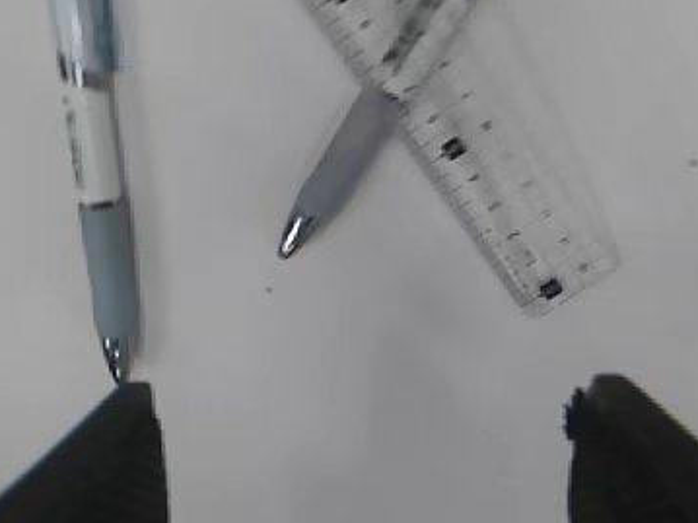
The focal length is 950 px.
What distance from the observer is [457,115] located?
0.248 meters

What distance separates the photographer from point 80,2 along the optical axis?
0.797 feet

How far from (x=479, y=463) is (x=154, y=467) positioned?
0.187 metres

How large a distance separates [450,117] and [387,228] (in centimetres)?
3.7

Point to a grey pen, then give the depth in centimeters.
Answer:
(430,4), 23.6 centimeters

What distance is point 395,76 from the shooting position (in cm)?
24.0

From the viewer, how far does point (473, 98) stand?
0.248 m

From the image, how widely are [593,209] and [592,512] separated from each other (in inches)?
6.27

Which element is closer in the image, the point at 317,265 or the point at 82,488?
the point at 82,488

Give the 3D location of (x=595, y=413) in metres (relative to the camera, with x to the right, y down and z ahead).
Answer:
(0.027, 0.017, 0.106)

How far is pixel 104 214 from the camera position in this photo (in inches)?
10.19

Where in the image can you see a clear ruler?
(494, 185)

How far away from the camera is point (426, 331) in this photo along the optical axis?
0.273 m

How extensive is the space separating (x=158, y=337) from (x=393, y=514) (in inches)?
3.48

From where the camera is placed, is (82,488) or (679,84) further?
(679,84)

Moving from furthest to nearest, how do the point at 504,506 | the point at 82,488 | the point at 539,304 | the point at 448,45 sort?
the point at 504,506
the point at 539,304
the point at 448,45
the point at 82,488

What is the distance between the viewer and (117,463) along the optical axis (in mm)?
99

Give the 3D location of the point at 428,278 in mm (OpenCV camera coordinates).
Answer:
(22, 5, 268)

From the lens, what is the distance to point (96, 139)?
0.253m
